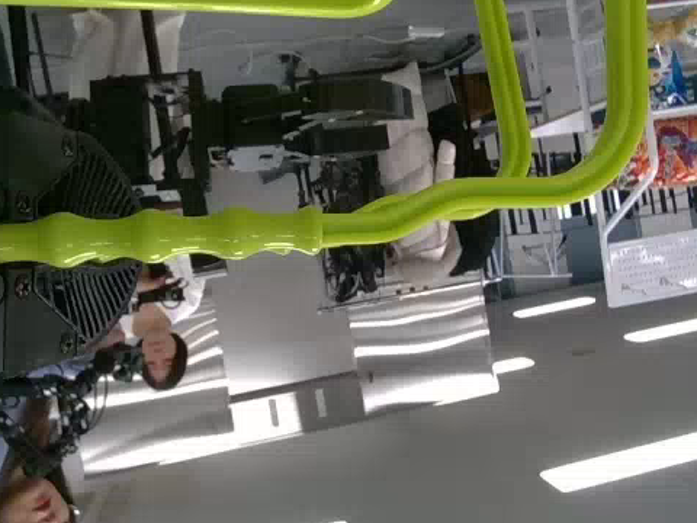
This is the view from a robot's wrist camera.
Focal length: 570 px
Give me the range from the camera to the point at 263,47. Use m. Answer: 3.084
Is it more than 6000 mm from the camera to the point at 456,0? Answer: No
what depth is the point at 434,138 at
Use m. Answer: 3.557
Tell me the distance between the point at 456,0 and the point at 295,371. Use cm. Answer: 260.0
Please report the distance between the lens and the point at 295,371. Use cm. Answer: 408.6
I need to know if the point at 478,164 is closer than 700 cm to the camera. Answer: Yes
